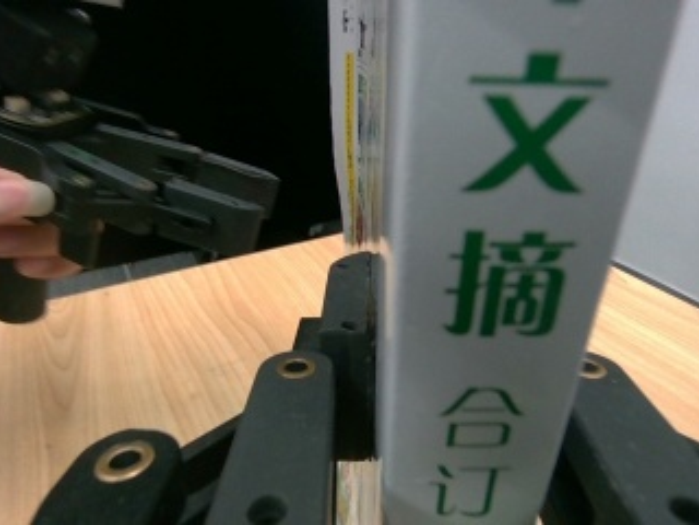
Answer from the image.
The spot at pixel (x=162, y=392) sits 30.7 centimetres from the camera.
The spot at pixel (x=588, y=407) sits 6.5 centimetres from the camera.
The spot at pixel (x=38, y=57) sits 19.9 centimetres from the camera.
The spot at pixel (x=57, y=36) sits 20.4 centimetres from the camera.
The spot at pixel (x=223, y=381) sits 31.5 centimetres from the camera.
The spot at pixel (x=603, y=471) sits 5.5 centimetres from the camera.
